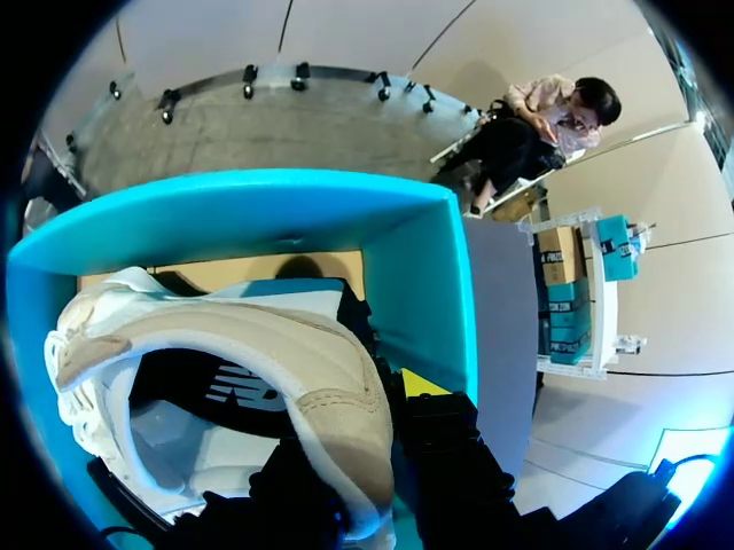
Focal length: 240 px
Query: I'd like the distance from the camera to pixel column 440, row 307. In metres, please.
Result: 0.128 metres
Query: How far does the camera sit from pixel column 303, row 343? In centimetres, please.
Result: 7.7 centimetres
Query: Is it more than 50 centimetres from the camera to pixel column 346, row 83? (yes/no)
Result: Yes
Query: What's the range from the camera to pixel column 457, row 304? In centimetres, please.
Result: 11.7 centimetres
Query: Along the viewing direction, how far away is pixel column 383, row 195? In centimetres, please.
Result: 10.8 centimetres
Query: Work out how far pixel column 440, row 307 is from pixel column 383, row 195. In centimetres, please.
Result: 6.6 centimetres
